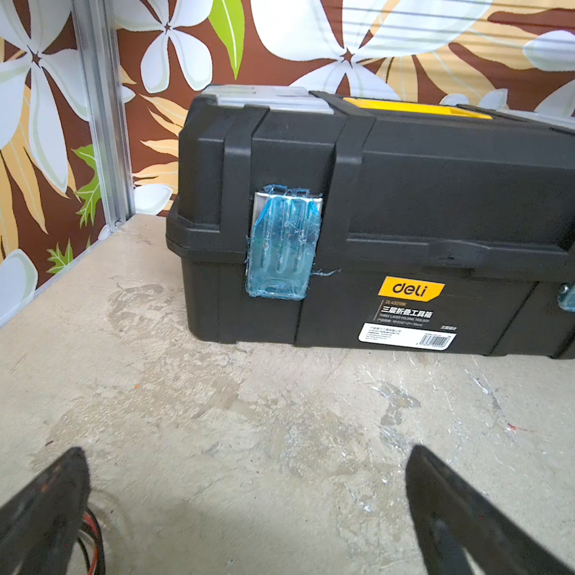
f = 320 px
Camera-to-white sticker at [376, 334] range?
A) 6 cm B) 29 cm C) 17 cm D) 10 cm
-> B
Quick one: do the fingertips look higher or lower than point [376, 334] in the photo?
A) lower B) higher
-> A
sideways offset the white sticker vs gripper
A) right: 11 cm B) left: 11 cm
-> A
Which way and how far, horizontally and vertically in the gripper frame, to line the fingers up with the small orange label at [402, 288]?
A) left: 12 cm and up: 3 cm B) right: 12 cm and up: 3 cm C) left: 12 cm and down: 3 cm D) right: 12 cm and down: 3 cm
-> D
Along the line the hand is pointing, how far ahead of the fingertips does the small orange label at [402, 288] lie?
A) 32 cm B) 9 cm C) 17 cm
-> C
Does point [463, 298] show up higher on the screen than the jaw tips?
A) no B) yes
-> B
